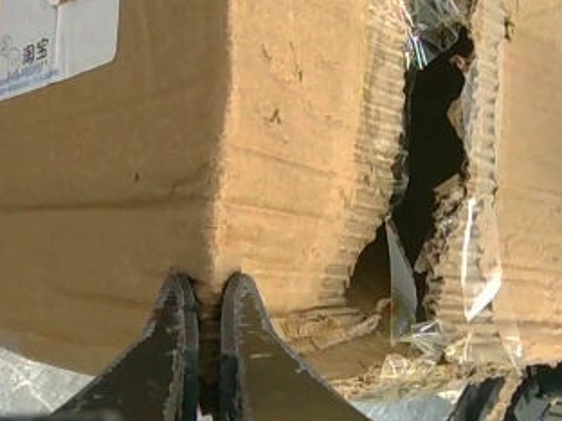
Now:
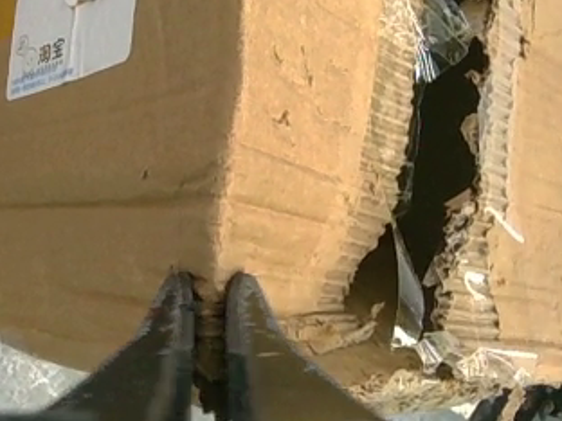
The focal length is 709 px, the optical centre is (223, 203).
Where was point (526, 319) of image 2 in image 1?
[520, 300]
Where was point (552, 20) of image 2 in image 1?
[536, 0]
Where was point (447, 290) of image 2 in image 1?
[438, 275]
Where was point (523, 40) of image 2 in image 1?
[507, 22]
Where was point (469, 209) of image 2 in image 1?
[457, 194]
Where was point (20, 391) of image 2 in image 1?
[2, 394]
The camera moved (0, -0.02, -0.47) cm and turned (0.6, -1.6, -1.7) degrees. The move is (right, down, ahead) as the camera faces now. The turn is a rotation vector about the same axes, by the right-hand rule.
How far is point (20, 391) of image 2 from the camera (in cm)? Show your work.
Same point in image 1: (2, 394)
Lens distortion: small
With the camera's turn undone = (2, 394) rotated by (-0.6, 1.6, 1.7) degrees = (17, 394)
Disparity in x = 17 - 20 = -3 px, too small to triangulate
Depth ≈ 28.7 cm
